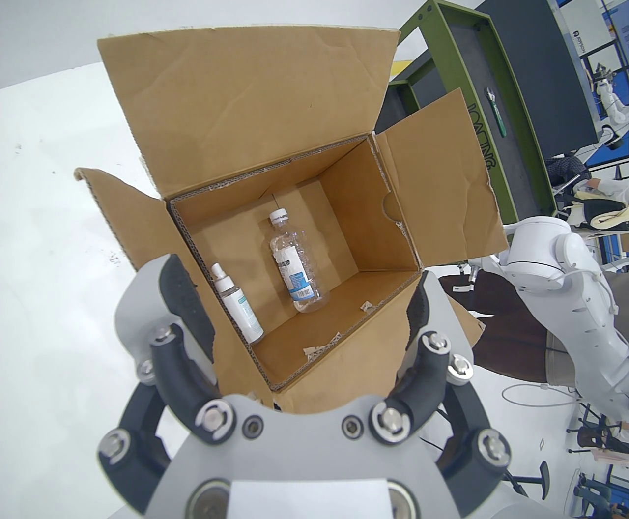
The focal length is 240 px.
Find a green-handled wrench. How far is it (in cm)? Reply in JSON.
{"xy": [496, 113], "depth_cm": 66.6}
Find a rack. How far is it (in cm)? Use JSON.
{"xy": [541, 74], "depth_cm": 73.0}
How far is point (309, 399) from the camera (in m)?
0.260
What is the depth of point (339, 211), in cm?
48.2
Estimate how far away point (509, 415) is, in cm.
200.6
